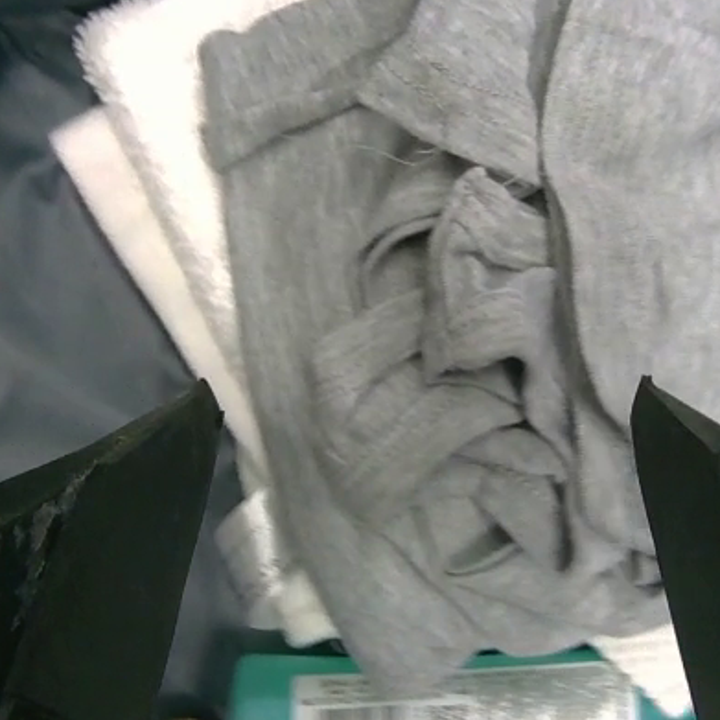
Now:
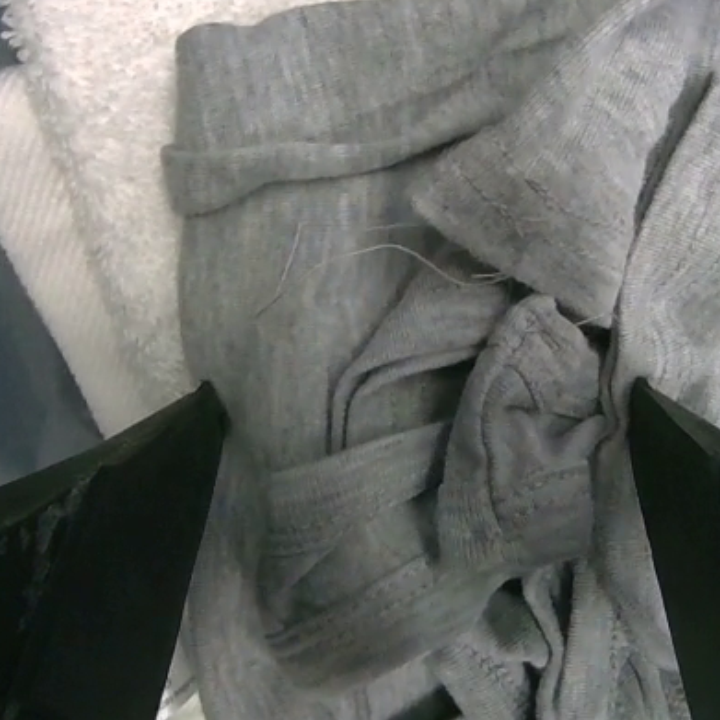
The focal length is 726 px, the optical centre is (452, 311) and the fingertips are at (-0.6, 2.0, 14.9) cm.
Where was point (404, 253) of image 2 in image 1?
[380, 158]
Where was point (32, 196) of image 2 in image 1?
[118, 189]
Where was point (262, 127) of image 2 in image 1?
[263, 95]
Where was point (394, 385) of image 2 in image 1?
[389, 260]
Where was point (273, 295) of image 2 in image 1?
[295, 216]
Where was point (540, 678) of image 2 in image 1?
[563, 489]
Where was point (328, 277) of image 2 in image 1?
[332, 192]
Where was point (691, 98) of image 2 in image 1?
[564, 13]
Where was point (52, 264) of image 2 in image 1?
[138, 238]
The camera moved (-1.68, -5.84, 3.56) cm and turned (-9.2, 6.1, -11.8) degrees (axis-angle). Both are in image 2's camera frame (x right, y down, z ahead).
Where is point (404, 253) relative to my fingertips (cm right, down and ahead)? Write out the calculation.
Match in image 1: (380, 158)
Lens distortion: small
Corrected for the turn = (380, 158) rotated by (9.2, -6.1, 11.8) degrees = (343, 8)
Shift in y = 8 − 253 = -245 px
Pixels from centre = 8 − 311 = -303 px
Depth = (focal length × move down − pixels from centre × move ahead) / shift = (726 × (-5.84) − (-303) × 3.56) / (-245) = (-4239.84 − (-1078.68)) / (-245) = -3161.16 / (-245) = 12.9 cm
Right of the camera = (x − centre x) × depth / focal length = (404 − 452) × 12.9 / 726 = -0.9 cm
Down from the camera = (y − centre y) × depth / focal length = (253 − 311) × 12.9 / 726 = -1.0 cm
Offset = (right, down, depth) − fingertips = (-0.9, -1.0, 12.9) − (-0.6, 2.0, 14.9) = (-0.3, -3.0, -2.0) cm
Between the fingers? no
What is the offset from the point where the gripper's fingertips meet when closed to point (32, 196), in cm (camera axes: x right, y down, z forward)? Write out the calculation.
Match in image 1: (118, 189)
Lens distortion: small
Corrected for the turn = (118, 189) rotated by (9.2, -6.1, 11.8) degrees = (48, -29)
Shift in y = -29 − 196 = -225 px
Pixels from centre = -29 − 311 = -340 px
Depth = (focal length × move down − pixels from centre × move ahead) / shift = (726 × (-5.84) − (-340) × 3.56) / (-225) = (-4239.84 − (-1210.4)) / (-225) = -3029.44 / (-225) = 13.5 cm
Right of the camera = (x − centre x) × depth / focal length = (32 − 452) × 13.5 / 726 = -7.8 cm
Down from the camera = (y − centre y) × depth / focal length = (196 − 311) × 13.5 / 726 = -2.1 cm
Offset = (right, down, depth) − fingertips = (-7.8, -2.1, 13.5) − (-0.6, 2.0, 14.9) = (-7.2, -4.1, -1.4) cm
Between the fingers? no
